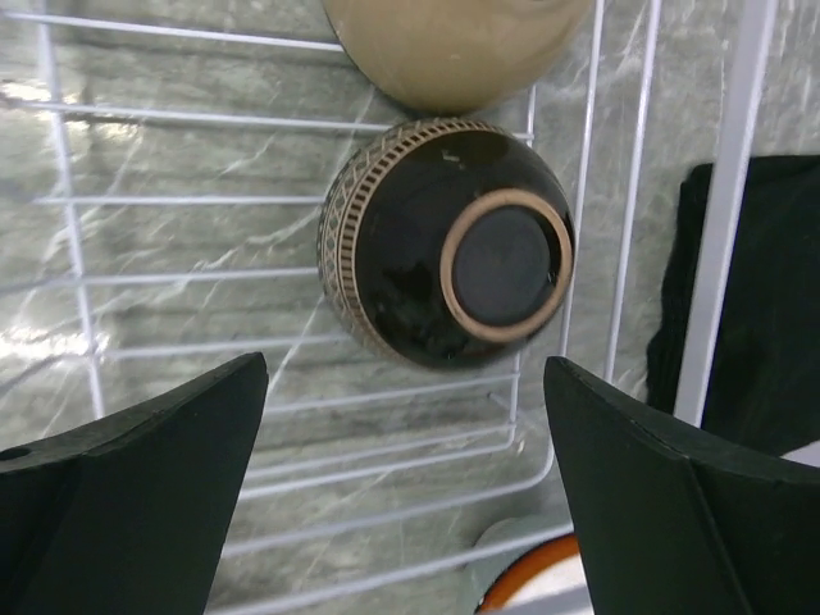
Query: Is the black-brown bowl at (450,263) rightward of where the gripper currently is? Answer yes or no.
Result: Yes
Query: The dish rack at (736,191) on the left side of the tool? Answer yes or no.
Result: No
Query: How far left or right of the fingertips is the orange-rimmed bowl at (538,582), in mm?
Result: Probably 62 mm to the right.
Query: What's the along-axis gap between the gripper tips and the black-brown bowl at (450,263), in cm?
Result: The black-brown bowl at (450,263): 3.8 cm.
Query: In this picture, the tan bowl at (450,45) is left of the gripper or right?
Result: Right, no doubt.
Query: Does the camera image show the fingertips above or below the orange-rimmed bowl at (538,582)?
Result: In the camera image, the fingertips are above the orange-rimmed bowl at (538,582).
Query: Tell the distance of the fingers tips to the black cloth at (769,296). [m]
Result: roughly 0.273 m
